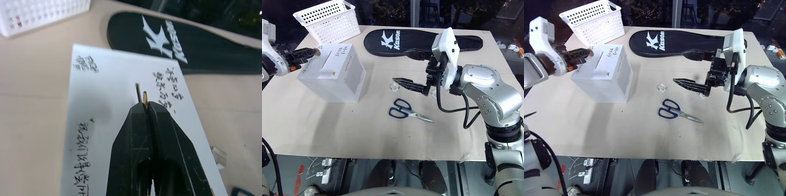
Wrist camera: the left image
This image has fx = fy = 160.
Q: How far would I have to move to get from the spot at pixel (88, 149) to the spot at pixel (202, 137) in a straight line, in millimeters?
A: 101
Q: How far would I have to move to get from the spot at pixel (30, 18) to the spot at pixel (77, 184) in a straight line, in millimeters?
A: 323
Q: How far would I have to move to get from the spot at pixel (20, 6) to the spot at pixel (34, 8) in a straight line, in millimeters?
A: 24
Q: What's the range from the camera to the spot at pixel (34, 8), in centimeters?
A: 28.8
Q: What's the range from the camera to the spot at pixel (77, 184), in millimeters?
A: 95
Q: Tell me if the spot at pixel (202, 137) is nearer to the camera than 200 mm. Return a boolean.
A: true
